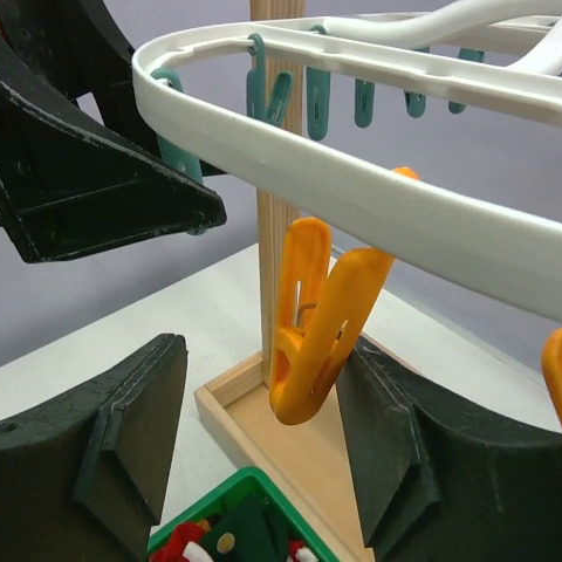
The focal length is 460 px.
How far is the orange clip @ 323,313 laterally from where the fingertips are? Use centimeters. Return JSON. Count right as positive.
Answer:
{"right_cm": 1.8}
